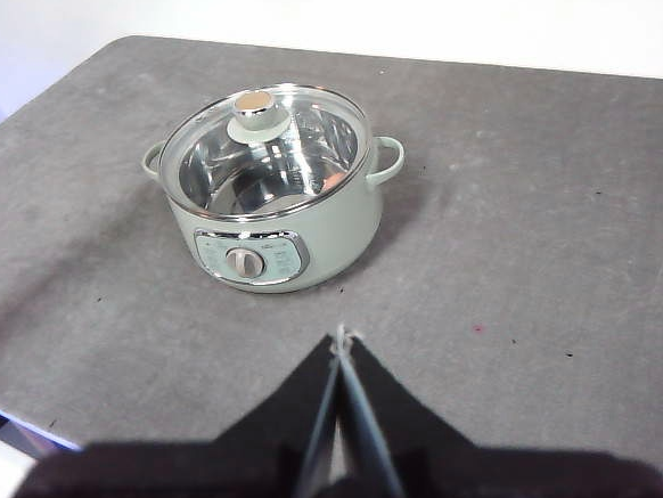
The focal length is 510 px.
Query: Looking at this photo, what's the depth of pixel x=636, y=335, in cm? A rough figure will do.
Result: Roughly 50 cm.
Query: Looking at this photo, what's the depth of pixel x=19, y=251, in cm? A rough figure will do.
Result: Roughly 72 cm.
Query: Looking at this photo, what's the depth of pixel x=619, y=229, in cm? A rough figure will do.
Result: Roughly 59 cm.
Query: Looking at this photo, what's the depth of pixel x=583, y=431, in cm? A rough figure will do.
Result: Roughly 45 cm.
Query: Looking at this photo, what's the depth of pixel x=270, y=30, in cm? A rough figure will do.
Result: Roughly 103 cm.
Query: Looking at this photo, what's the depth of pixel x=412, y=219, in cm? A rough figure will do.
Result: Roughly 66 cm.
